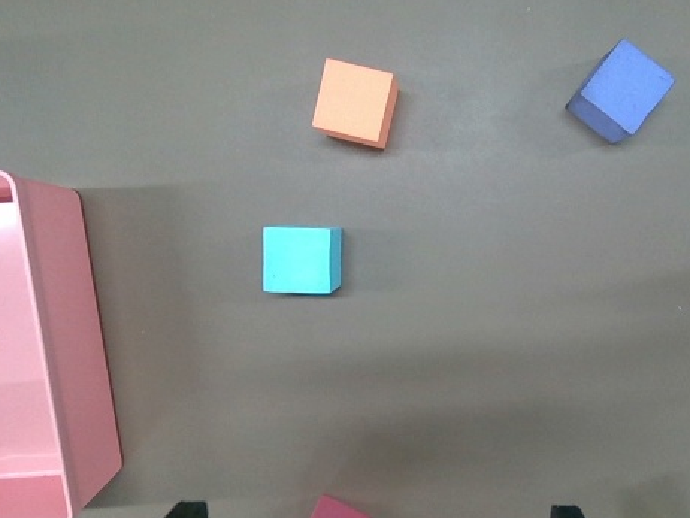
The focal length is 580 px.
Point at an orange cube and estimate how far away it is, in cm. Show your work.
Location: (359, 94)
Edges: (347, 139), (364, 66)
Span in the image = √((364 − 347)² + (139 − 66)²) = 75 px
Real span ≈ 6.4 cm
Depth = focal length × real span / span in the image = 580 × 6.4 / 75 = 49.5 cm
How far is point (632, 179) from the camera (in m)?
0.562
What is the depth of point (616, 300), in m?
0.578
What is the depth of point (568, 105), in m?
0.549
